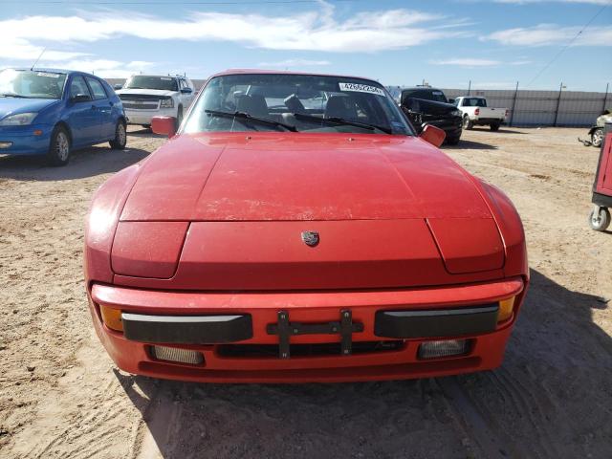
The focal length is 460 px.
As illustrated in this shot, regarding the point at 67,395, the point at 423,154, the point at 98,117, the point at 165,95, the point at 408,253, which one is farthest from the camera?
the point at 165,95

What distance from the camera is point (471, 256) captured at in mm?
1681

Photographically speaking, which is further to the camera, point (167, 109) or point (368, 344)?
point (167, 109)

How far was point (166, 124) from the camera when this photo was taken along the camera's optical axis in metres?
3.27

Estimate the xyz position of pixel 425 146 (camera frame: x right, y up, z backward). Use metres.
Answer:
(0.68, 0.48, -2.62)

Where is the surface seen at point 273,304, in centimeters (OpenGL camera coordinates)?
(-11, -26, -156)

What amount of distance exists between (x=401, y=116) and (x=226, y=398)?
7.04ft

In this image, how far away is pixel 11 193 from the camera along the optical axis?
19.1 feet

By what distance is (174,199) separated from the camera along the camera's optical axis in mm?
1825

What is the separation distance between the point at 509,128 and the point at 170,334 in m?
26.6

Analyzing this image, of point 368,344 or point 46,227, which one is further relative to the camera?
point 46,227

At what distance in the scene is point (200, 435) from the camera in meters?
1.79

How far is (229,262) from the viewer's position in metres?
1.59

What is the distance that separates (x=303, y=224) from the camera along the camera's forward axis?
1.71 metres

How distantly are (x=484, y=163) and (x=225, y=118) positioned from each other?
7.99m

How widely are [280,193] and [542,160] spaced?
10795 mm

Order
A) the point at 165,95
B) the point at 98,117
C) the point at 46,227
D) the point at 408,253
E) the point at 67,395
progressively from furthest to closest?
the point at 165,95 → the point at 98,117 → the point at 46,227 → the point at 67,395 → the point at 408,253

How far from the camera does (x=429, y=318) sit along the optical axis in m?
1.60

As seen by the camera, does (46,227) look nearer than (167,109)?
Yes

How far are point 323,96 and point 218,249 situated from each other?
180 centimetres

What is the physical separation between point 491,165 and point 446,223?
8321 mm

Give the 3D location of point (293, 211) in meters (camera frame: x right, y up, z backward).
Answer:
(-0.05, 0.07, -1.77)

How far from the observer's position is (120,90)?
1332 centimetres
